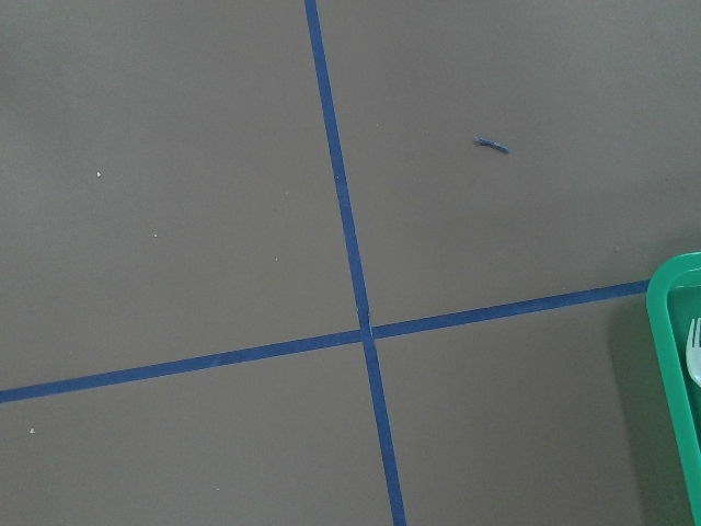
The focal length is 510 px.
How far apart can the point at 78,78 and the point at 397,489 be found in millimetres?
451

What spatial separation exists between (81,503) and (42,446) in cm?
5.8

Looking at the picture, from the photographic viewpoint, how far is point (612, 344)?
0.401m

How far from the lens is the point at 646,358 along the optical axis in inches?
15.68

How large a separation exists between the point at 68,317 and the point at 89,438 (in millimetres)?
103

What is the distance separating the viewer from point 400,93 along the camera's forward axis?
17.21 inches

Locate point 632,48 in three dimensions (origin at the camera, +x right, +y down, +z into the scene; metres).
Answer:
(0.239, -0.183, 0.428)

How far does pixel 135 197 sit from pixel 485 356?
1.067ft

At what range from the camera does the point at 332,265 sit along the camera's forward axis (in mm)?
423

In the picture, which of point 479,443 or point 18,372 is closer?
point 479,443

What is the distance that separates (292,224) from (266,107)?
0.106 meters

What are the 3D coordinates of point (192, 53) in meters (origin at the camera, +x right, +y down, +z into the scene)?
(-0.142, -0.190, 0.455)

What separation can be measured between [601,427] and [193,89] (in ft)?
1.449

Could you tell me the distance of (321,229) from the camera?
428 millimetres

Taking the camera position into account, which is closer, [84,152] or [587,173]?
[587,173]

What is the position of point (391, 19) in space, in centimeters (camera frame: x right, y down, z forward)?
(3.6, -21.6, 44.6)

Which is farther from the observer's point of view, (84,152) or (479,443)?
(84,152)

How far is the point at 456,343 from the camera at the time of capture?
0.409m

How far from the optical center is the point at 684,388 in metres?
0.362

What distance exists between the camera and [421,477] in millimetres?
399

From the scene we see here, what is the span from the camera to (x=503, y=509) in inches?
15.44
